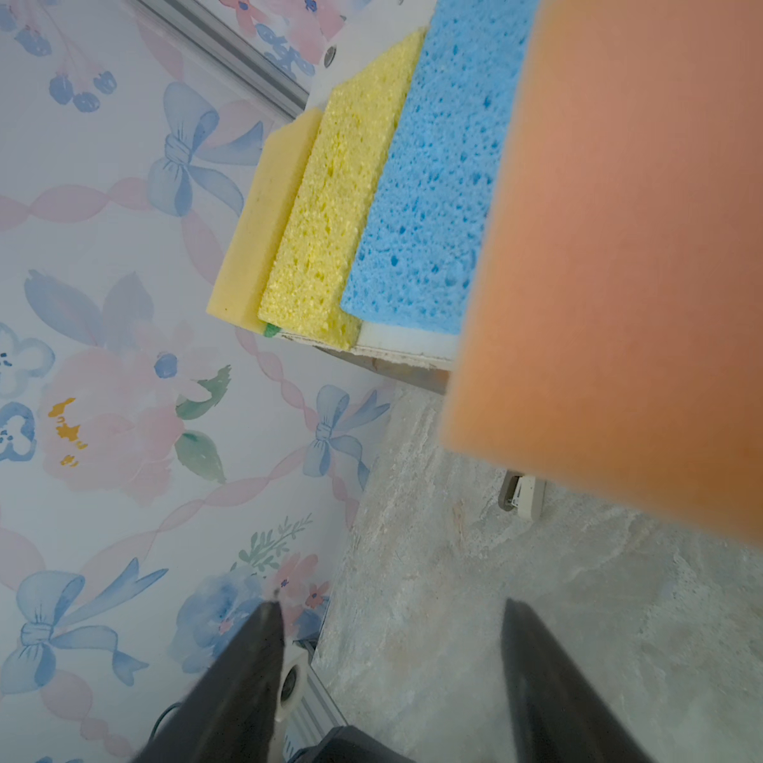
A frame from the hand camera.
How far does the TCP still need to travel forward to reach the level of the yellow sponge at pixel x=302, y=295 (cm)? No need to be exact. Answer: 12 cm
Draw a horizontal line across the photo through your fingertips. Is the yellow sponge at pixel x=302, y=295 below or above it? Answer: above
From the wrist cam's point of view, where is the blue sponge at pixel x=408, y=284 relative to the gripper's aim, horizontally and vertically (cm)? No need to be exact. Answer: 1 cm right and 5 cm up
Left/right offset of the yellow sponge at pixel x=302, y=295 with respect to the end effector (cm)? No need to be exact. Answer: 4 cm left
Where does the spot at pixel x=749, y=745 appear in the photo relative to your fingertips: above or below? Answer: below
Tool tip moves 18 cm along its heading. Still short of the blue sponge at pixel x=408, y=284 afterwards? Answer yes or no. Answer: no
